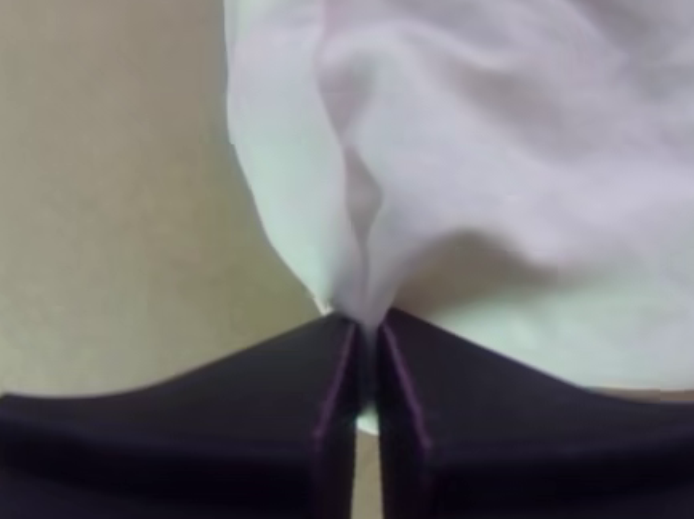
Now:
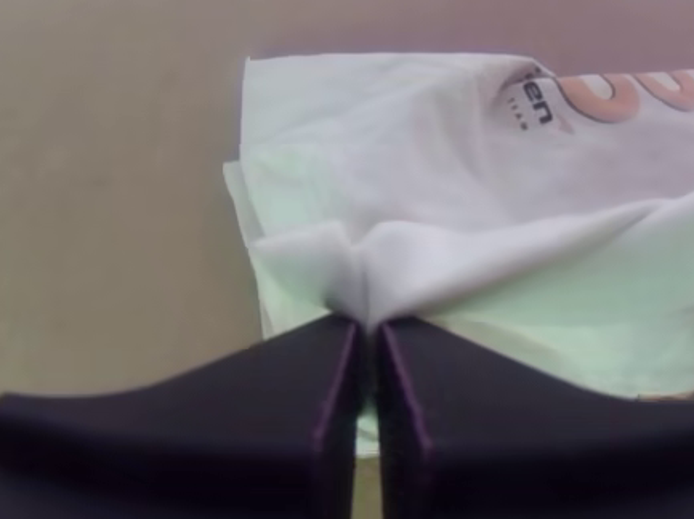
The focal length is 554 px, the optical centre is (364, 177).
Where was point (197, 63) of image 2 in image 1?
out of view
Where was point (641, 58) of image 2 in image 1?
out of view
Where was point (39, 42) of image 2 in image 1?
out of view
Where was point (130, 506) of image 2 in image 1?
on the gripper
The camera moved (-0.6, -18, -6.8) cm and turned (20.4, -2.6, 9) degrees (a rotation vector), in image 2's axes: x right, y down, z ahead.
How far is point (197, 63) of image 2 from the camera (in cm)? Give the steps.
In image 1: out of view, so can't triangulate
Estimated depth ≈ 28.8 cm
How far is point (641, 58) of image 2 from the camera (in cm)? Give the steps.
In image 1: out of view, so can't triangulate
Estimated depth ≈ 32.4 cm
